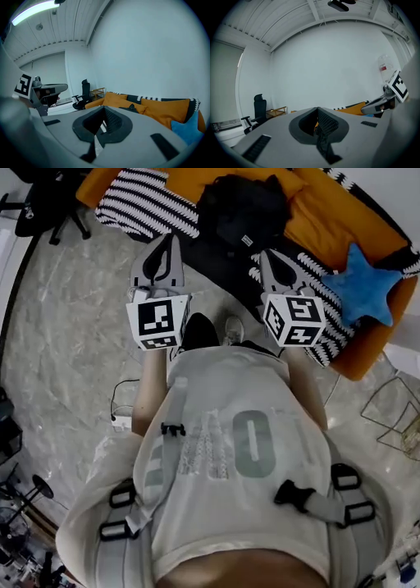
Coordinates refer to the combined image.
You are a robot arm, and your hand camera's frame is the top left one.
Query: what is distance of the backpack near (132,107) to the camera
Measure in cm. Answer in JSON.
Result: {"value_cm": 38.3}
Query: Would the spot at (98,71) be farther from the viewpoint than the spot at (124,100)? Answer in JSON.
Result: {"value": true}
Query: Can you tell me whether the spot at (94,41) or the spot at (135,75) is closer to the camera? Answer in JSON.
Result: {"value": "spot at (135,75)"}
Query: Check if the spot at (133,95) is closer to camera than the spot at (61,79). Answer in JSON.
Result: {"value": true}
